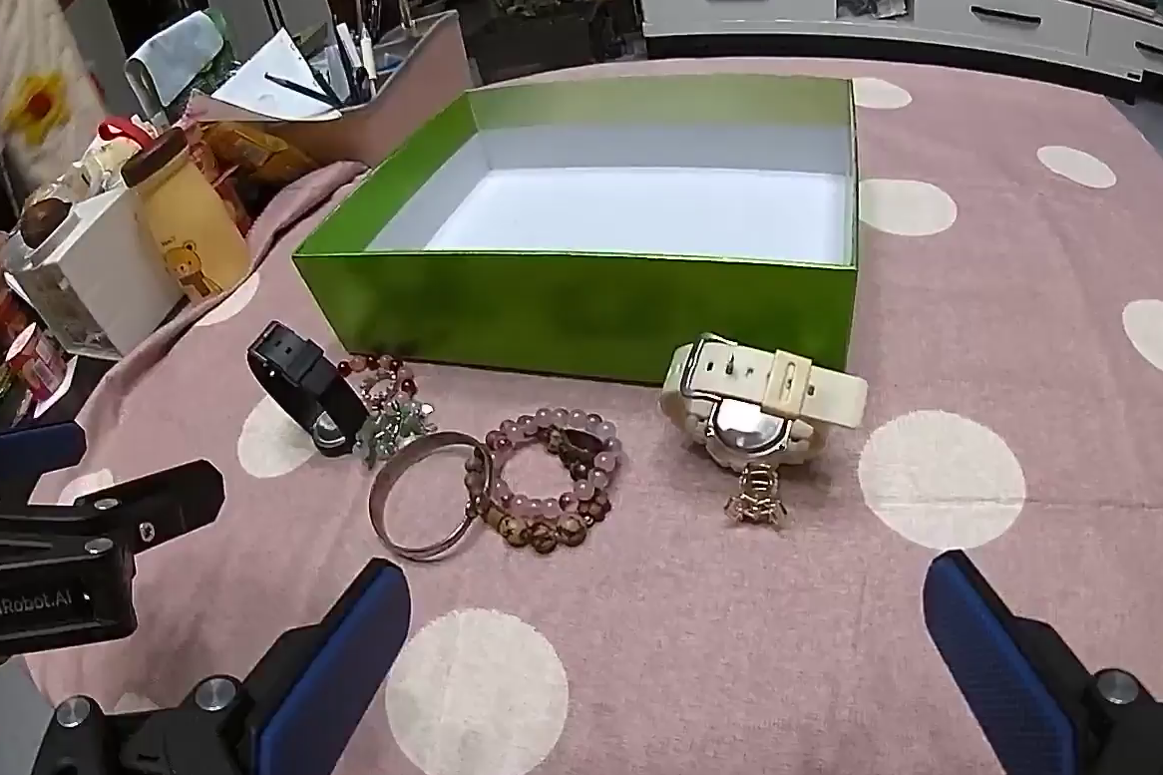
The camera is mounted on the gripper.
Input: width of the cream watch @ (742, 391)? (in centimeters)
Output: About 6 centimeters.
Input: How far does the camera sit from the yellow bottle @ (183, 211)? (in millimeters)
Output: 347 millimeters from the camera.
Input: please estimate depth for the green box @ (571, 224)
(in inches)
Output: I'd estimate 15 inches.
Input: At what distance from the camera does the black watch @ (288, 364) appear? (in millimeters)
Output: The depth is 240 millimeters.
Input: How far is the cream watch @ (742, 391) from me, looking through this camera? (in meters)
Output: That's 0.20 meters.
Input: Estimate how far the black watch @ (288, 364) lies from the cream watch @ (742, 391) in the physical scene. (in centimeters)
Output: About 20 centimeters.
